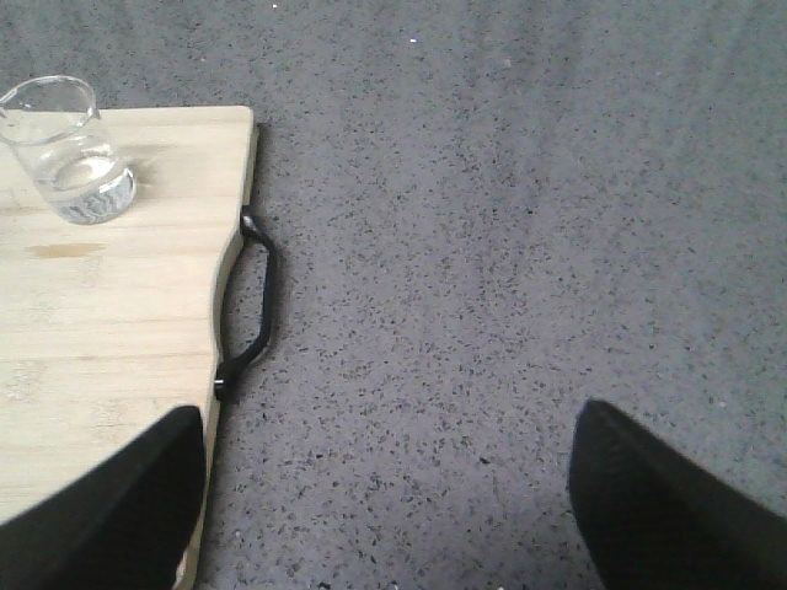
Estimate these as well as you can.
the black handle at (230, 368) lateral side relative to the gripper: Left
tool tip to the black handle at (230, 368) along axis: 15.0 cm
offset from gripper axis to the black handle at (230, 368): 7.6 cm left / 6.5 cm down
